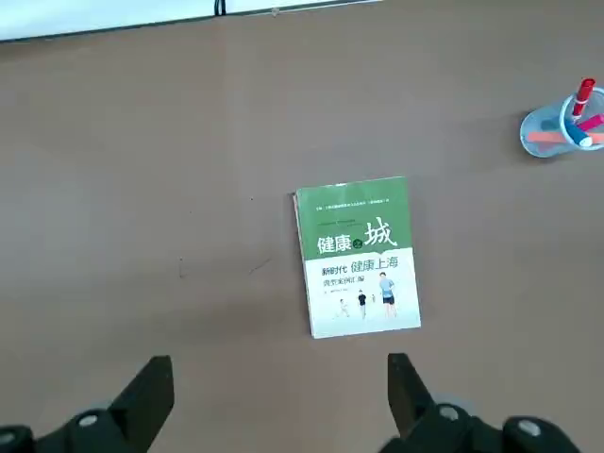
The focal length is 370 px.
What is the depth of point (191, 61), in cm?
60.2
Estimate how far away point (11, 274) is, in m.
0.605
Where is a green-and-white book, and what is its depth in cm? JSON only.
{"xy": [357, 256], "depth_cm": 57.9}
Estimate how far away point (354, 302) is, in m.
0.582
